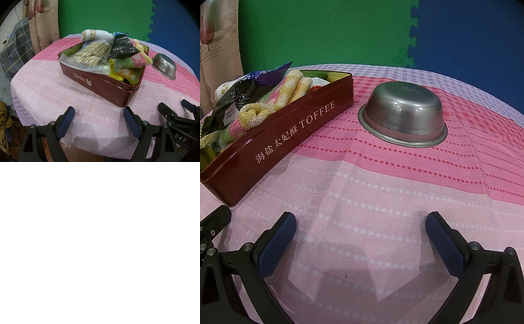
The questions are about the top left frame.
Guess how far the black packet at (122,48) is from the lens. Roughly is fine.
Answer: 0.10 m.
Which is further into the scene, the white rolled cloth at (96,34) or the dark red tin at (100,87)?
Answer: The white rolled cloth.
Estimate how far the dark red tin at (100,87) lies from the black packet at (122,48) in the physical scene. Roughly is fine.
Answer: 0.07 m.
Need the farther of point (137,99) and point (90,65) from the camera.
Answer: Point (137,99).
Point (54,69) or point (96,70): which one is farther away from the camera?
Answer: Point (54,69).
distance from camera to point (89,20)? Roughly is fine.
Answer: 0.42 m.
